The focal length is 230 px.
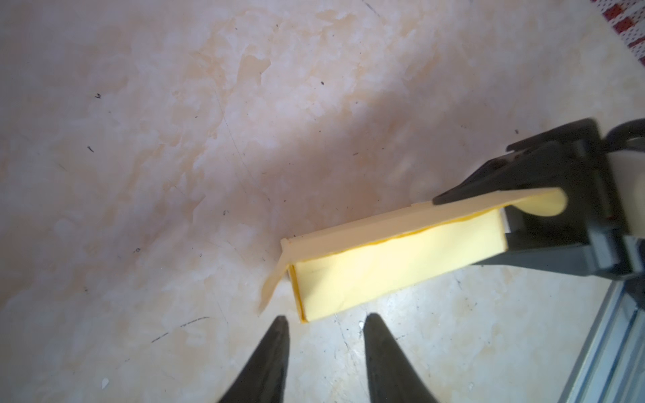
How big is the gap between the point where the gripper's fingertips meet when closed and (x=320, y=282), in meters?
0.04

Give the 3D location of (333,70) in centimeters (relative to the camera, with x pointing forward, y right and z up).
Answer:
(26.4, 0.7, 13.9)

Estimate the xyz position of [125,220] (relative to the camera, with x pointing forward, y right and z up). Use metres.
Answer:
(0.202, -0.180, -0.018)

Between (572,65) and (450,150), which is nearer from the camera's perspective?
(450,150)

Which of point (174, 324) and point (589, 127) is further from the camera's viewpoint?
point (174, 324)

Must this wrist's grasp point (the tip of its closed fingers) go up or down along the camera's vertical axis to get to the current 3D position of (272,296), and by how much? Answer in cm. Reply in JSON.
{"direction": "down", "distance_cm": 3.7}

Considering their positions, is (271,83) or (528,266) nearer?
(528,266)

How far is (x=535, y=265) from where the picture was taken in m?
0.16

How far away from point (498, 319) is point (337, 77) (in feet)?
1.07

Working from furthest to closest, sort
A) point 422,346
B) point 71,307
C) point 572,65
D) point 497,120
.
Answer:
point 572,65
point 497,120
point 422,346
point 71,307

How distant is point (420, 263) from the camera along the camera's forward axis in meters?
0.14

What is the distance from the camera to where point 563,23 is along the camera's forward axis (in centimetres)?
35.7

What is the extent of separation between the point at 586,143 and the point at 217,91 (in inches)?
12.00

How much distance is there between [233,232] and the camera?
0.22 m

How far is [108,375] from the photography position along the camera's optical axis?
18.6 cm

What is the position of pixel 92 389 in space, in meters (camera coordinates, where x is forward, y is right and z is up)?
(0.183, -0.189, -0.143)

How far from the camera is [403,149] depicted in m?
0.27

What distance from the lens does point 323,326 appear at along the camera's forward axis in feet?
0.74

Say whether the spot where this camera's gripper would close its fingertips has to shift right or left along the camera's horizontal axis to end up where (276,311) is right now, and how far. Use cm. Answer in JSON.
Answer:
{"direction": "left", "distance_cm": 4.8}

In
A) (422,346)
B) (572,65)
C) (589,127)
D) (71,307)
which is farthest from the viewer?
(572,65)

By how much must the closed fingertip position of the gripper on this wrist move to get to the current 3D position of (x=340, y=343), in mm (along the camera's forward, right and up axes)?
(133, 14, -83)

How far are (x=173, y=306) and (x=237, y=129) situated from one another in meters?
0.17

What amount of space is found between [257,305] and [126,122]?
20.2cm

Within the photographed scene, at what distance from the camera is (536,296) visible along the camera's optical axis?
28.2 centimetres

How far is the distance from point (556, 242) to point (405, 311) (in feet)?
0.47

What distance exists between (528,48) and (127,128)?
51.9 centimetres

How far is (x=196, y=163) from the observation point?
22.1 centimetres
